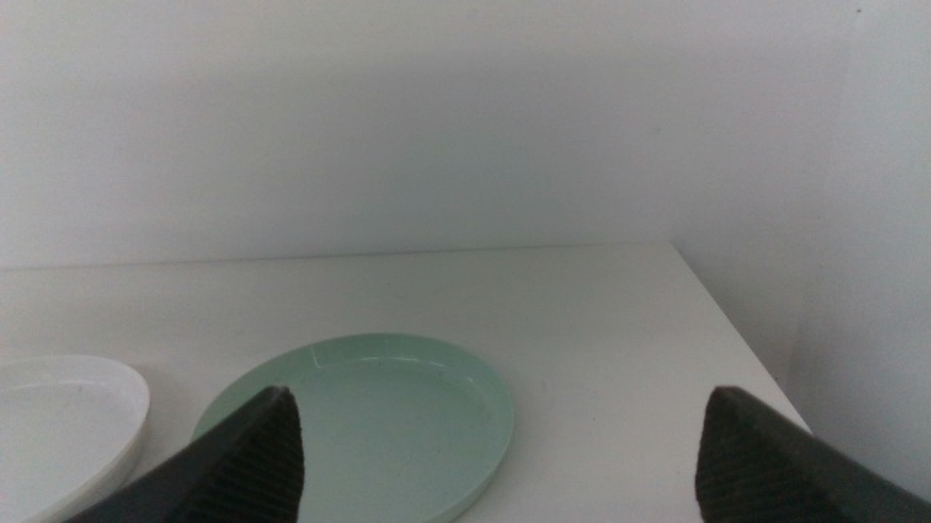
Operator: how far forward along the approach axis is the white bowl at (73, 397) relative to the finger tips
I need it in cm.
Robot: 28.3 centimetres
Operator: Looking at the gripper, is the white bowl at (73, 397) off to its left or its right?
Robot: Left
